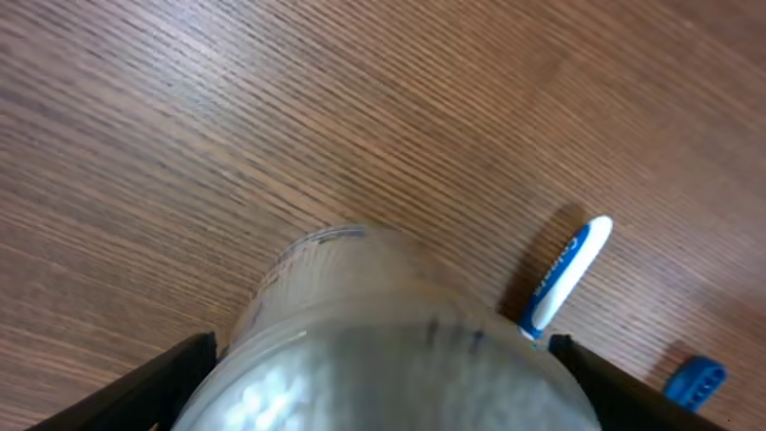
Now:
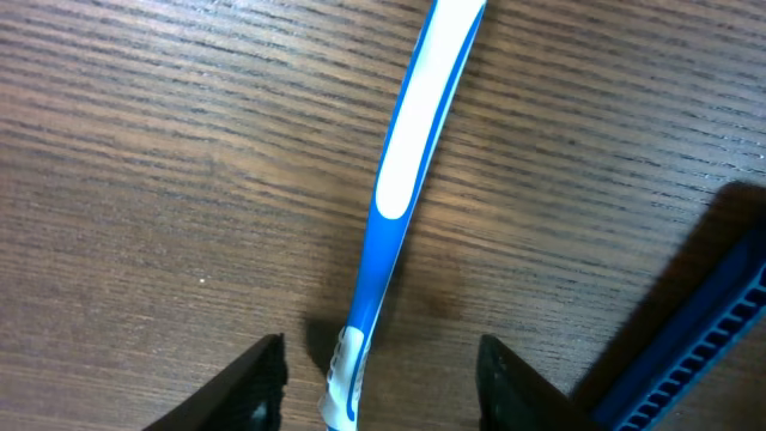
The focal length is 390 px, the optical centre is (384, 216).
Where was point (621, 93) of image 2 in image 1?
[638, 286]
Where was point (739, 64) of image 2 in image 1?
[683, 284]
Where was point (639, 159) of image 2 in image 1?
[640, 320]
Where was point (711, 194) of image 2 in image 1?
[667, 345]
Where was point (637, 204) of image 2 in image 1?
[635, 343]
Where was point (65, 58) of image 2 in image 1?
[375, 196]
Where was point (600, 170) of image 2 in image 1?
[622, 322]
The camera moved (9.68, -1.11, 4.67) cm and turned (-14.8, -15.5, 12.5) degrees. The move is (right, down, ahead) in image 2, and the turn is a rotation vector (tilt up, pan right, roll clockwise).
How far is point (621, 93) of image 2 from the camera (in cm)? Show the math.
Same point in image 1: (638, 286)
Lens distortion: small
Corrected for the turn = (638, 286) rotated by (14.8, 15.5, -12.5) degrees = (828, 104)
Shift in x = 828 − 621 = 207 px
Pixels from centre = 828 − 384 = 444 px
Depth = (focal length × move right − pixels from centre × move ahead) / shift = (390 × 9.68 − 444 × 4.67) / 207 = (3775.2 − 2073.48) / 207 = 1701.72 / 207 = 8.2 cm
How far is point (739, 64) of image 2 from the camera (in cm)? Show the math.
Same point in image 1: (683, 284)
Lens distortion: small
Corrected for the turn = (683, 284) rotated by (14.8, 15.5, -12.5) degrees = (905, 85)
Shift in x = 905 − 739 = 166 px
Pixels from centre = 905 − 384 = 521 px
Depth = (focal length × move right − pixels from centre × move ahead) / shift = (390 × 9.68 − 521 × 4.67) / 166 = (3775.2 − 2433.07) / 166 = 1342.13 / 166 = 8.1 cm
